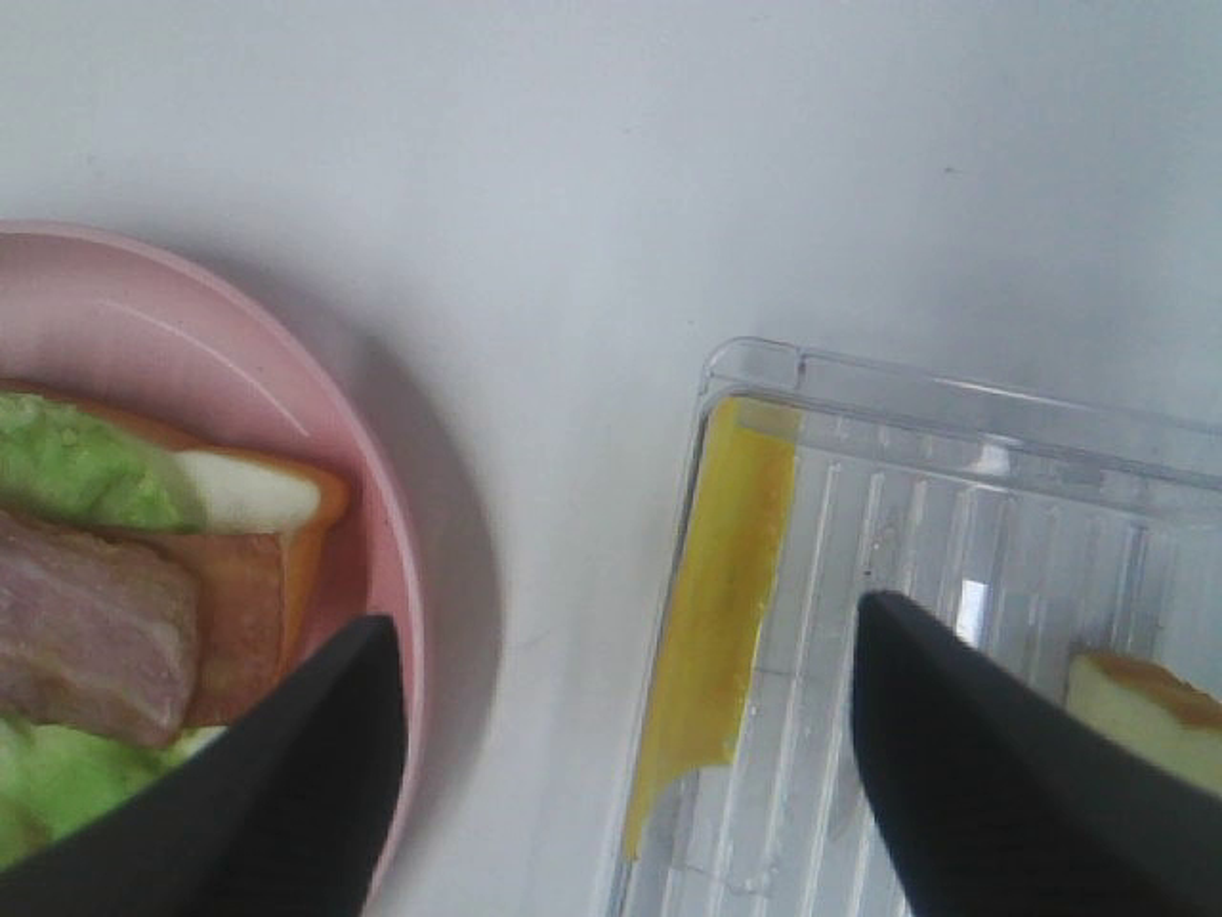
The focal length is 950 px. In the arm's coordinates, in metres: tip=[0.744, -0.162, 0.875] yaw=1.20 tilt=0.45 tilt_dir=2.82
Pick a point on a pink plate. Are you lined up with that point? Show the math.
Pink plate: pixel (111, 319)
Spot straight below the gripper: (612, 585)
Gap right in the picture ≈ -0.128 m
Gap up in the picture ≈ 0.066 m
Picture right, in the arm's axes = (cos(yaw), sin(yaw)) = (cos(1.20), sin(1.20)) = (0.362, 0.932)
Picture up, in the arm's axes = (-sin(yaw), cos(yaw)) = (-0.932, 0.362)
Move = gap right * picture right + gap up * picture up = -0.128 * (0.362, 0.932) + 0.066 * (-0.932, 0.362) = (-0.108, -0.095) m
New position = tip + move = (0.744, -0.162) + (-0.108, -0.095) = (0.636, -0.257) m
Distance to move = sqrt((-0.108)^2 + (-0.095)^2) = 0.144 m
Lined up (within 0.02 m)? 0.144 >= 0.02, so no
